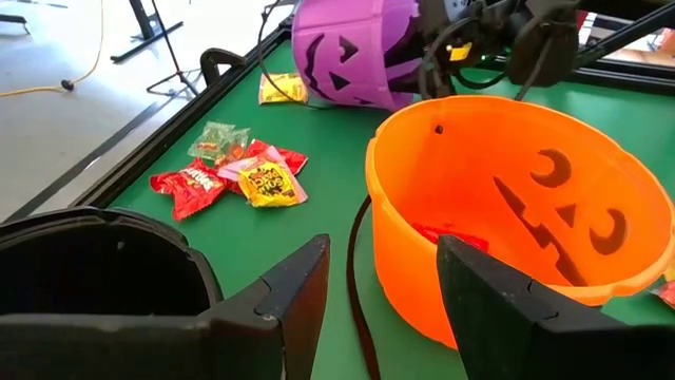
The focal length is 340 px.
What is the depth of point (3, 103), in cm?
205.5
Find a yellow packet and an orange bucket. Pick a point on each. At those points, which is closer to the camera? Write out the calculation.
Yellow packet: at (270, 186), depth ≈ 36.3 cm
Orange bucket: at (493, 170), depth ≈ 30.5 cm
Compare the depths: 30.5 < 36.3
Closer: orange bucket
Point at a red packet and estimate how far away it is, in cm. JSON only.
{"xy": [195, 185], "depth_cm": 36.9}
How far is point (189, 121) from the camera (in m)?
0.469
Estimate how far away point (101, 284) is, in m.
0.214
